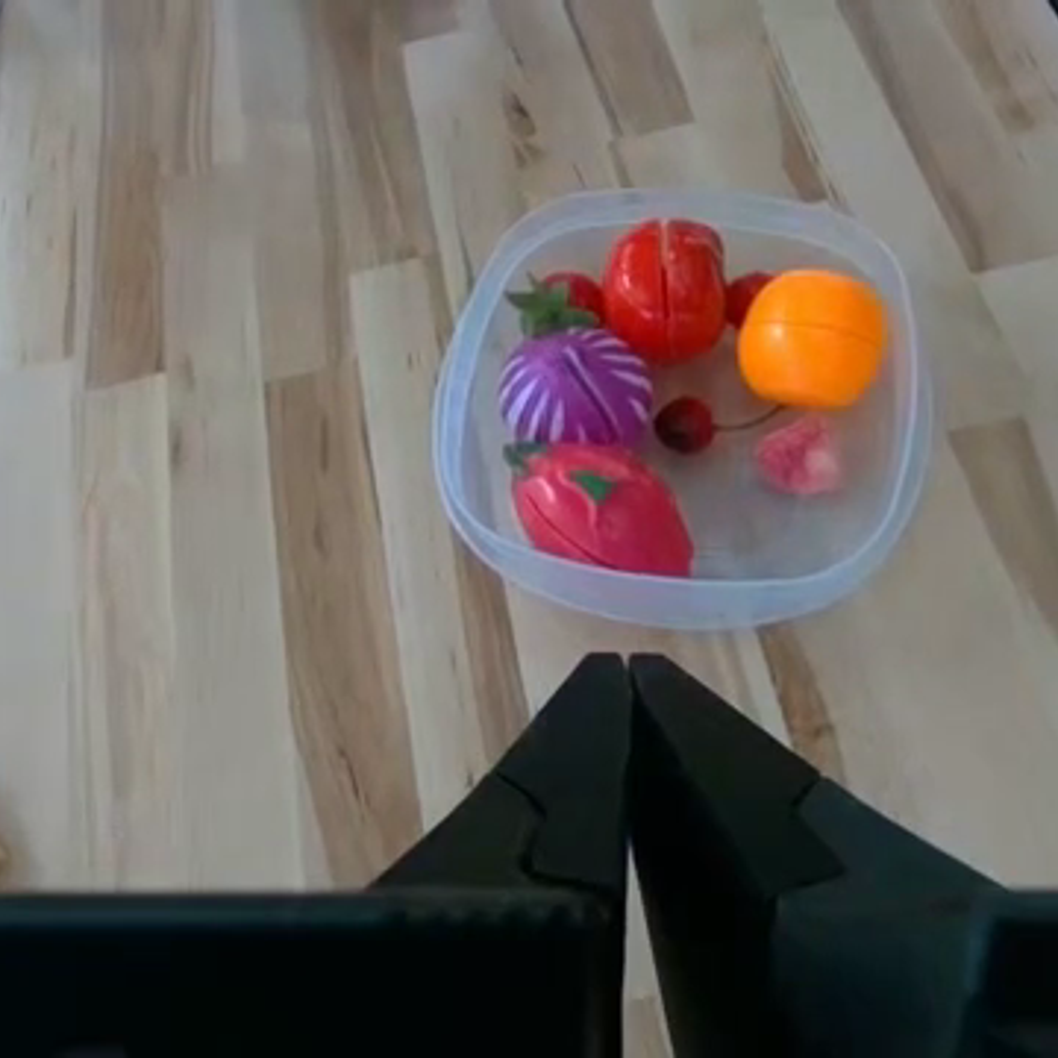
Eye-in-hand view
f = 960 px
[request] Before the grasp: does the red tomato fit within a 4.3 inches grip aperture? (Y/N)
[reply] Y
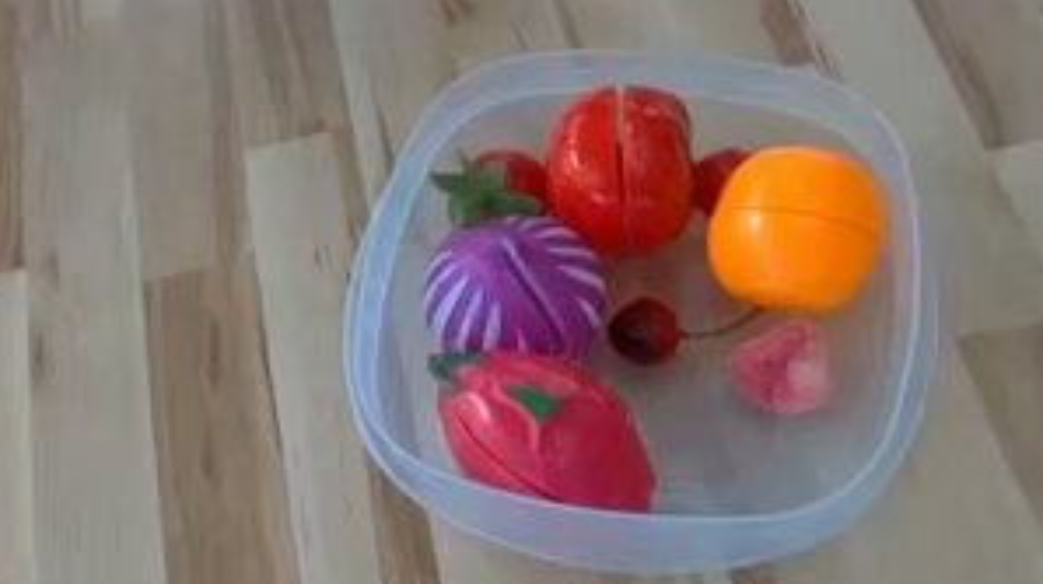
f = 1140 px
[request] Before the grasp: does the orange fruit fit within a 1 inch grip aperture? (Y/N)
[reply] N
